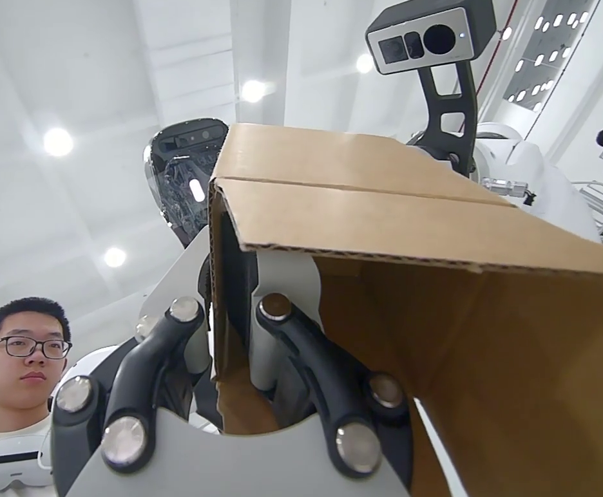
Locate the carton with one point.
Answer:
(495,354)

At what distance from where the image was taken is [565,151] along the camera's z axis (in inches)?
260.02

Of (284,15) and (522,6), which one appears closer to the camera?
(284,15)

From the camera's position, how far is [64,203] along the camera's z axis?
13.865ft

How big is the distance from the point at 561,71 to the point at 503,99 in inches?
48.11

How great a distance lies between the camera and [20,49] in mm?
2958

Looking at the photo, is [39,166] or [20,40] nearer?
[20,40]

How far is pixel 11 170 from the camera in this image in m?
3.657

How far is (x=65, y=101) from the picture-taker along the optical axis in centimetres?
350.4

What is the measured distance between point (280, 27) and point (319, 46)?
0.758m

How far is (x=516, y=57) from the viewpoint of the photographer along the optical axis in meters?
6.821

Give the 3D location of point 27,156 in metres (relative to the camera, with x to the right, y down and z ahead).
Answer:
(-3.853, -1.289, 3.656)

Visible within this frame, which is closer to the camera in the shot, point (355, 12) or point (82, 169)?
point (82, 169)

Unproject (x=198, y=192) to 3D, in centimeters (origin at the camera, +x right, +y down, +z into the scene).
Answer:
(-16.2, -8.3, 45.4)

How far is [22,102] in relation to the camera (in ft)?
10.713

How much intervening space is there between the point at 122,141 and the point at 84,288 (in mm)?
3033

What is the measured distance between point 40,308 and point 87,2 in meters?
4.325

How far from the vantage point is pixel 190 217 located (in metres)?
0.459
